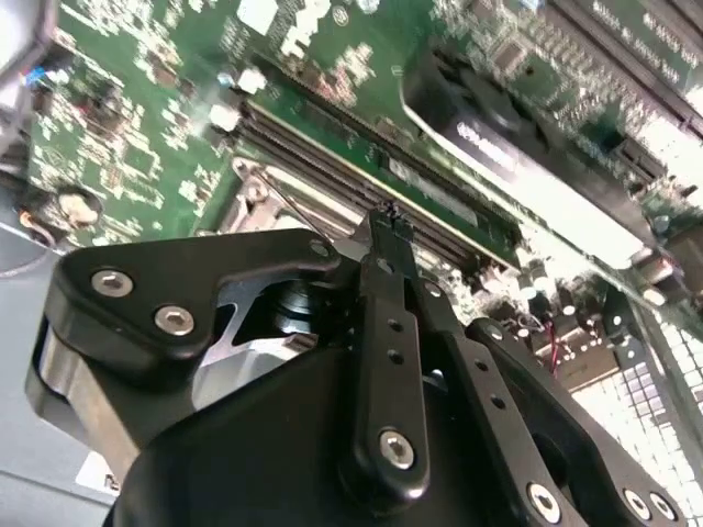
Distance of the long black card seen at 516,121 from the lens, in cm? 12.9
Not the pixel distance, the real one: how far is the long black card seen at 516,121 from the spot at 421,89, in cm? 3.6
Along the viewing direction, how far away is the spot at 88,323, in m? 0.067
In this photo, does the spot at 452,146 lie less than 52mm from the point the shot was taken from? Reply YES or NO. NO
